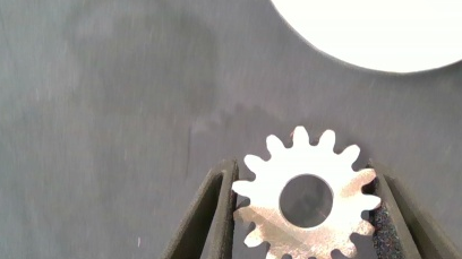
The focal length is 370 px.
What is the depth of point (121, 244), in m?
0.184
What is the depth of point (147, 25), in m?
0.181
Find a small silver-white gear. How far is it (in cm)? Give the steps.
Location: (306, 243)
Edge pixels: (297, 127), (313, 257)
Apparent span = √((313 − 297)² + (257 − 127)²) = 131 px
True span ≈ 3.7 cm
Distance from the camera = focal length × true span ÷ apparent span = 370 × 3.7 ÷ 131 = 10.5 cm
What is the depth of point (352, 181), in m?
0.105
